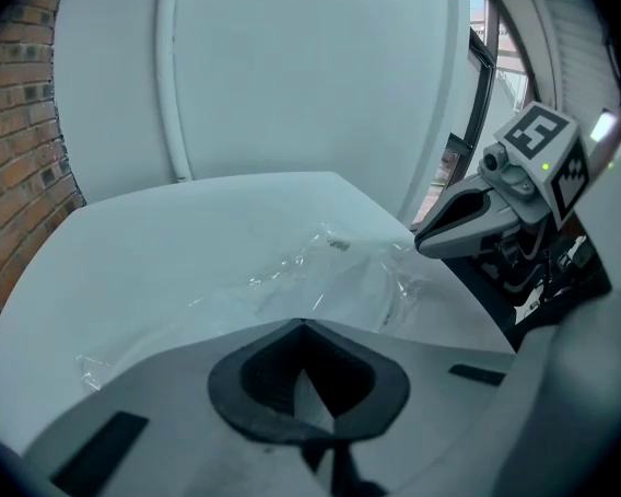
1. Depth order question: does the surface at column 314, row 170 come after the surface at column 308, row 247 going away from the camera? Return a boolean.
True
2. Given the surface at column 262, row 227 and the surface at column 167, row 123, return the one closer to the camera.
surface at column 262, row 227
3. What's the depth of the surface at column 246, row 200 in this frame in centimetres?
27.1
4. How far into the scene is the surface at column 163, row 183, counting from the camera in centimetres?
35.5
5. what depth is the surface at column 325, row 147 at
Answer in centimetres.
46.2
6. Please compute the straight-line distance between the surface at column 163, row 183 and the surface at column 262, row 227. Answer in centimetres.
41.2
